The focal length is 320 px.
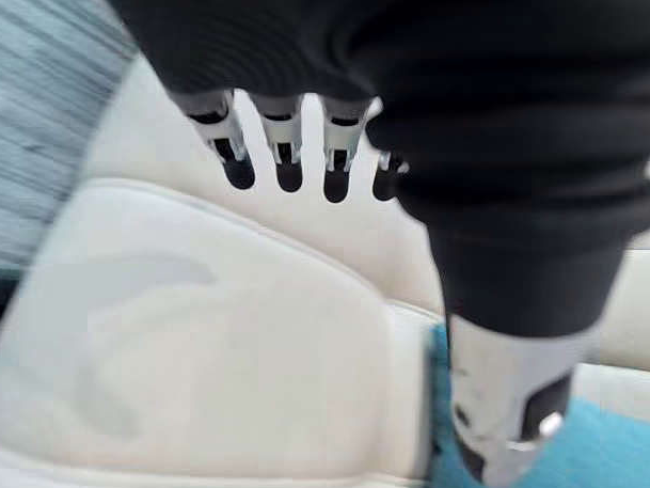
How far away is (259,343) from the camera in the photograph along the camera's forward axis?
250 mm

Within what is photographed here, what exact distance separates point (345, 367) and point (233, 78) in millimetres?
282

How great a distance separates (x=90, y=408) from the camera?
17.6 centimetres

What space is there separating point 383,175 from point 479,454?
131 millimetres

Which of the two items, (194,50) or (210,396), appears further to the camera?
(210,396)

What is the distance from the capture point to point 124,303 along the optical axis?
19.8cm

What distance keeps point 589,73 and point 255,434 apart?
264 mm

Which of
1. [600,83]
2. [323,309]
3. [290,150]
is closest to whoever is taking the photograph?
[600,83]

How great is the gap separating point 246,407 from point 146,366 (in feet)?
0.250

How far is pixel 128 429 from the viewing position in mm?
184

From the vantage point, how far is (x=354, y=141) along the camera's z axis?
0.152 meters

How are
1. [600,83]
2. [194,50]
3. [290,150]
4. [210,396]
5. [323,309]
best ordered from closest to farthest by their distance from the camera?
[600,83] < [194,50] < [290,150] < [210,396] < [323,309]

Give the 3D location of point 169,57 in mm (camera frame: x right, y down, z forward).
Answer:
(-34, -41, 73)

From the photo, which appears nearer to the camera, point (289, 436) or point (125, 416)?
point (125, 416)

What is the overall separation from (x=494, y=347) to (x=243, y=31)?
77 millimetres

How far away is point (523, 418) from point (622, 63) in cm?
6.6

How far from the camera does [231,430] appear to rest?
222mm

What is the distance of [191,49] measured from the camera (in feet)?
0.230

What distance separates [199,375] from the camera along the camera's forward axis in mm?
216

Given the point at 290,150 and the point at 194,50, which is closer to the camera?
the point at 194,50

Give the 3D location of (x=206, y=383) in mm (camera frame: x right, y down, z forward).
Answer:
(-80, 95, 217)

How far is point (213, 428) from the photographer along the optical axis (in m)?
0.214

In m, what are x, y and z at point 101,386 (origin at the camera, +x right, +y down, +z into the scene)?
(-0.124, 0.079, 0.181)
